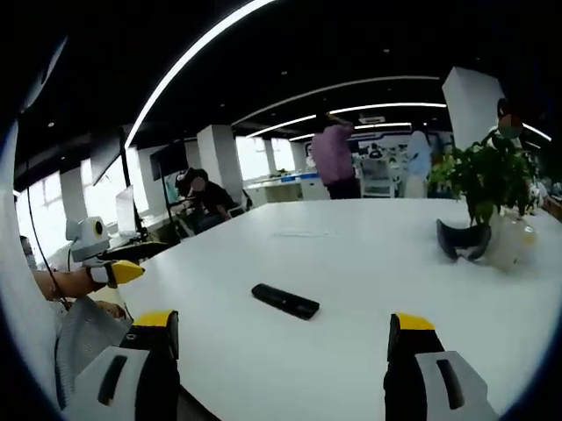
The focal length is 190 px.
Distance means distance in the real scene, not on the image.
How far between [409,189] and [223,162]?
315.3 centimetres

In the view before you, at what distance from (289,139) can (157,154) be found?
374.0 centimetres

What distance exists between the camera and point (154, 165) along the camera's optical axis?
1.667m

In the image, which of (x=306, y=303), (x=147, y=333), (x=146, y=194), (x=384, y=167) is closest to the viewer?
(x=147, y=333)

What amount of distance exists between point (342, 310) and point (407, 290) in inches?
5.49

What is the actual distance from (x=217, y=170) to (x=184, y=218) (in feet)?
5.028

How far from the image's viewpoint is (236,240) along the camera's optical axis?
736 mm

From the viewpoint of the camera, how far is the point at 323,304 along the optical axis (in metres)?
0.316

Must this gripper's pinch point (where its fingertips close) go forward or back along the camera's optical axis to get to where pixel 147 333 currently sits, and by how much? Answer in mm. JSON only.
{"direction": "back", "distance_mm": 66}

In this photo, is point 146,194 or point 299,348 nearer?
point 299,348

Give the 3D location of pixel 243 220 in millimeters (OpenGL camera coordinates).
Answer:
(-218, 20, -1041)

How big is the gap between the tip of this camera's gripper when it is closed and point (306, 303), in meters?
0.204

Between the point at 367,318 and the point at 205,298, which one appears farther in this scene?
the point at 205,298

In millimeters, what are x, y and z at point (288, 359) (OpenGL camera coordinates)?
(9, -194, -214)

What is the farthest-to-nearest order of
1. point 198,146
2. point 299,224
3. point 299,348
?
point 198,146, point 299,224, point 299,348

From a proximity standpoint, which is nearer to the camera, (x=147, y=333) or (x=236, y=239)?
(x=147, y=333)

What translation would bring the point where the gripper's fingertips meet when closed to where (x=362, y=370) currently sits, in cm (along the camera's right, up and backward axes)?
(9.3, -13.5, -4.0)

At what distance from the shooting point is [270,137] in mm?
4590

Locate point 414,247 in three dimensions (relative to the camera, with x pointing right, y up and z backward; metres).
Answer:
(0.368, -0.065, -0.415)

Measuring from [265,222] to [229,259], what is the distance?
1.248ft

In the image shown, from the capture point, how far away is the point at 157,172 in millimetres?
1680

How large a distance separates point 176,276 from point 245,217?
631 millimetres

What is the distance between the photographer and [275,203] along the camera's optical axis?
1.352 metres

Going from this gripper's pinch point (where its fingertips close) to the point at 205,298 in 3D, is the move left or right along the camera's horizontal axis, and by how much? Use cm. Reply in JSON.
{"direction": "left", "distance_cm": 19.2}

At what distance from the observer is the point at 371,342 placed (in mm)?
208

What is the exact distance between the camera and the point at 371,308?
275 millimetres

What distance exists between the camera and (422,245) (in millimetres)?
417
